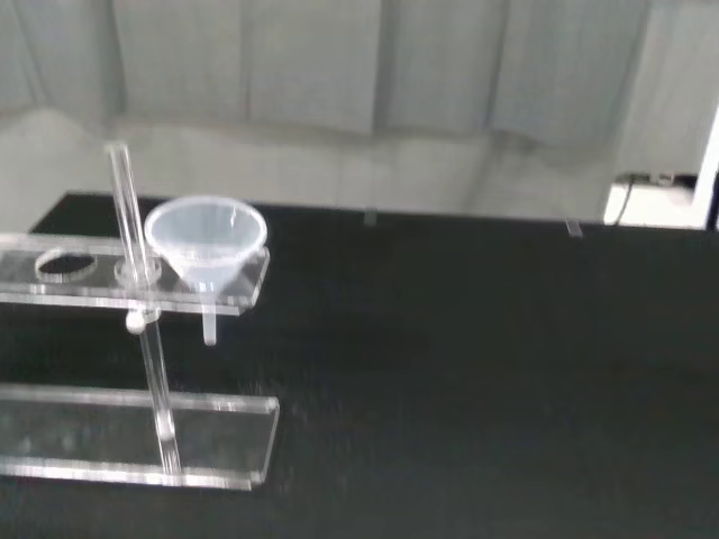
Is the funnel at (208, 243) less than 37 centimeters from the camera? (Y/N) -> N.
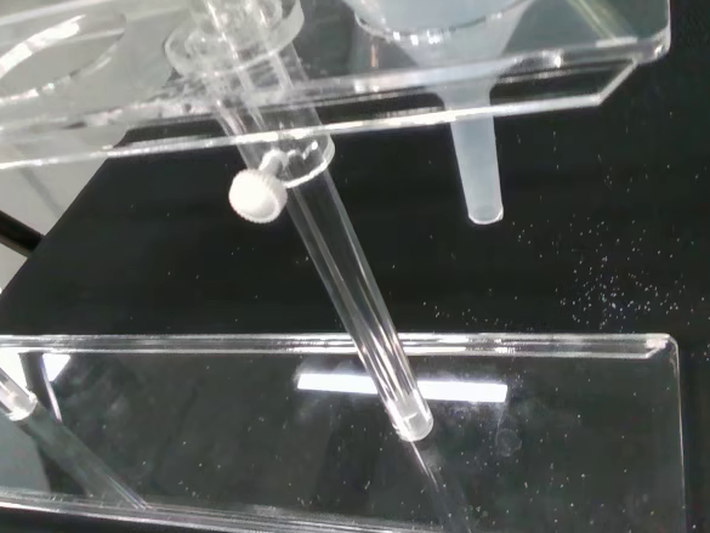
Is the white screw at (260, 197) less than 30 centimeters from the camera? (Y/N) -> Y.
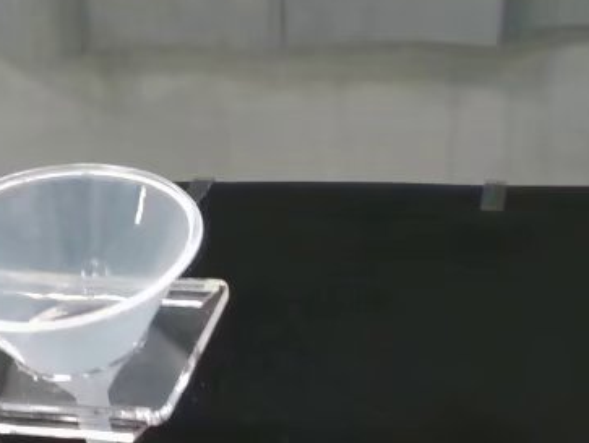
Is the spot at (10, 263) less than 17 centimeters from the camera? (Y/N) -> N.
